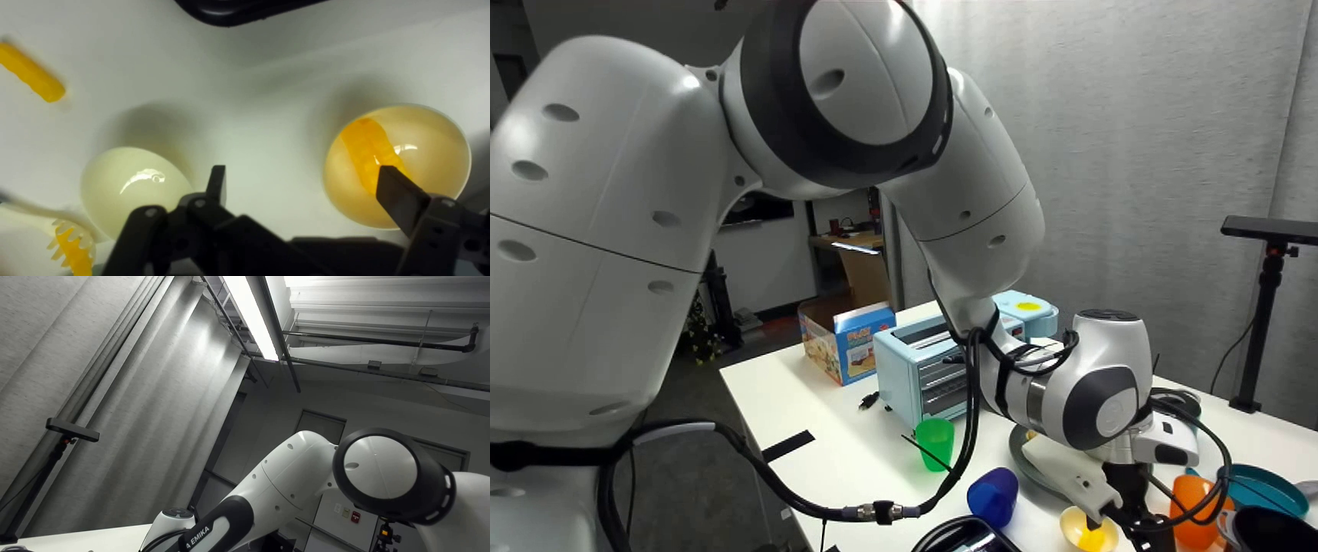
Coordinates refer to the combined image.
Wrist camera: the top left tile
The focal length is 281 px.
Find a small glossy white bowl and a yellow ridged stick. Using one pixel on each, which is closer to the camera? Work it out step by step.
Small glossy white bowl: pixel (130, 180), depth ≈ 22.3 cm
Yellow ridged stick: pixel (32, 73), depth ≈ 19.7 cm
Depths: 19.7 < 22.3
Closer: yellow ridged stick
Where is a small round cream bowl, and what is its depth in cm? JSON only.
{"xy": [432, 153], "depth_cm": 17.8}
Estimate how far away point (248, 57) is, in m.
0.185
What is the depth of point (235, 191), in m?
0.225
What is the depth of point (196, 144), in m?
0.213
